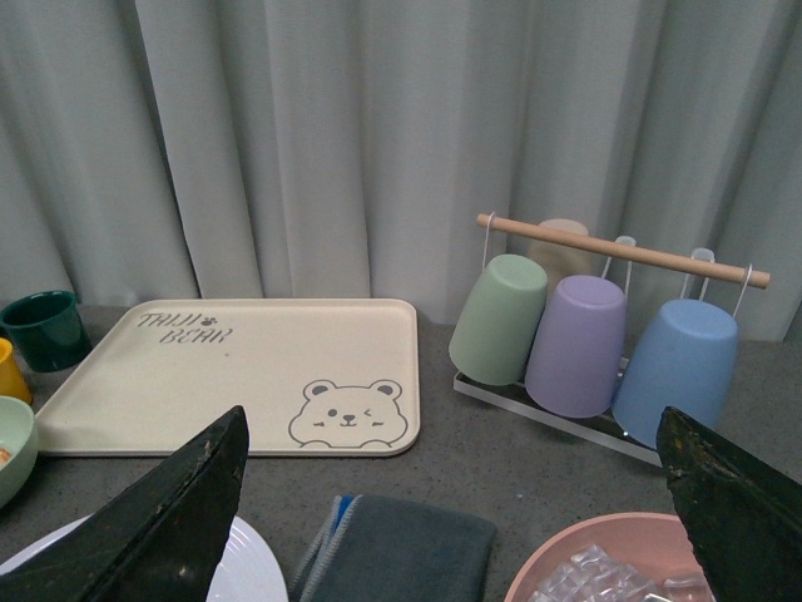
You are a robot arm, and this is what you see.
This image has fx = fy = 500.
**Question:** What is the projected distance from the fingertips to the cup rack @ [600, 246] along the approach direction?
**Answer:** 14.7 inches

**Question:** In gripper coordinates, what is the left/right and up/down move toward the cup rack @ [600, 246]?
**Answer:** right 7.3 inches; down 4.8 inches

